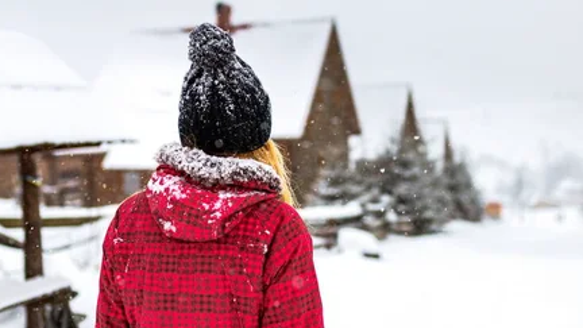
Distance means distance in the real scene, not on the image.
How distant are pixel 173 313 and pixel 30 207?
20.4ft

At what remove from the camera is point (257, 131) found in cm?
167

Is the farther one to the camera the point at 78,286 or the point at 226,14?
the point at 226,14

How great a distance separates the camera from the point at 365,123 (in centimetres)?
2771

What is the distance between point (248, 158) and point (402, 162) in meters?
18.6

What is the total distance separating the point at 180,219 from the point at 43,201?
26631 mm

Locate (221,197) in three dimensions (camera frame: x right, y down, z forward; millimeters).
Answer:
(-198, 96, 1433)

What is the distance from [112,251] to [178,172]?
0.36 m

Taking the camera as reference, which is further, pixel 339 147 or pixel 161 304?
pixel 339 147

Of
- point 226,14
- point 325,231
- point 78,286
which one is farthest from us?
point 226,14

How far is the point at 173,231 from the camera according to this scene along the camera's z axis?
1431 mm

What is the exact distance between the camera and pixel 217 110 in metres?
1.60

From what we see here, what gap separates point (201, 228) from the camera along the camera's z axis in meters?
1.40

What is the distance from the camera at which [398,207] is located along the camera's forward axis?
1962 centimetres

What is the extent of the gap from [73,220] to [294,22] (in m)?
11.6

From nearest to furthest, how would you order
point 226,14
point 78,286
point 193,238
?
point 193,238
point 78,286
point 226,14

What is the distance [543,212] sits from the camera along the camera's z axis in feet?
238

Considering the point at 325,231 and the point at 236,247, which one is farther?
the point at 325,231

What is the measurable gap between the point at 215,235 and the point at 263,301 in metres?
0.27

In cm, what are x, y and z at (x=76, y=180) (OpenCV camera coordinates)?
(-1034, 78, 2419)

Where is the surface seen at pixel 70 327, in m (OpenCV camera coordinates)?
(-3.11, 2.30, 7.01)

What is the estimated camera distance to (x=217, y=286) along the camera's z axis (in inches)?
57.9

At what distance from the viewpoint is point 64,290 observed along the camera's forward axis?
6.60m
